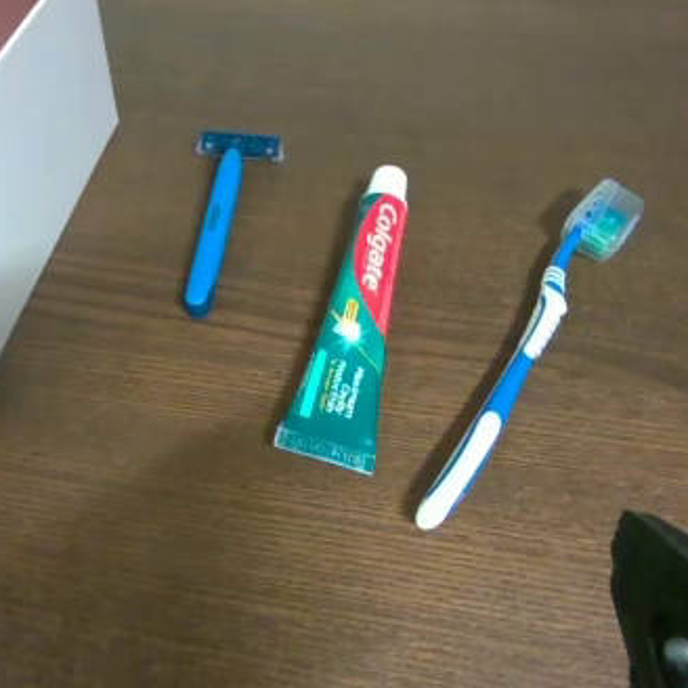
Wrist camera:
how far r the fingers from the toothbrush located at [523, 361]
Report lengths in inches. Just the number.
7.3

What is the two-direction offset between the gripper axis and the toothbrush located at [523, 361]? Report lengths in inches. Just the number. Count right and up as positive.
[3.9, -2.0]

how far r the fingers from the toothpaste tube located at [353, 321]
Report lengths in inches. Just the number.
6.5

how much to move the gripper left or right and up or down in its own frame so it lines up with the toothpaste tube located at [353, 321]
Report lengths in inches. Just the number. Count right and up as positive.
[1.4, -1.5]

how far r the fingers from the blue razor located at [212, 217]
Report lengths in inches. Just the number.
8.6

